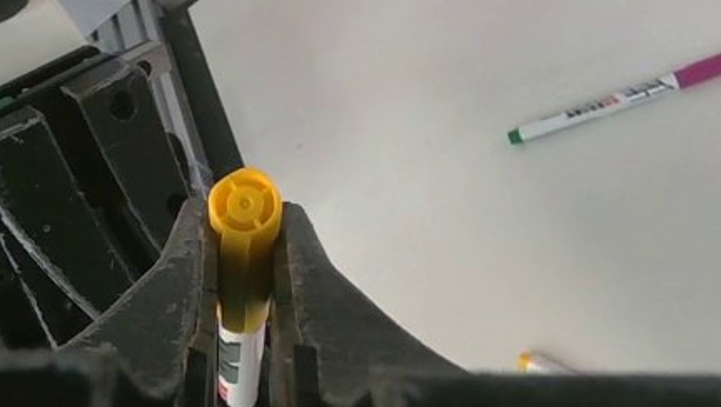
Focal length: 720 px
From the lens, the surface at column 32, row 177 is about 17.3 centimetres away.
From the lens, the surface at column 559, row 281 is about 43.5 centimetres away.
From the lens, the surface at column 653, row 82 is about 44.6 centimetres away.
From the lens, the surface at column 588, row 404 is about 3.6 centimetres away.
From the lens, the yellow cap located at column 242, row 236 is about 11.6 centimetres away.
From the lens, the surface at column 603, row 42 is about 47.7 centimetres away.
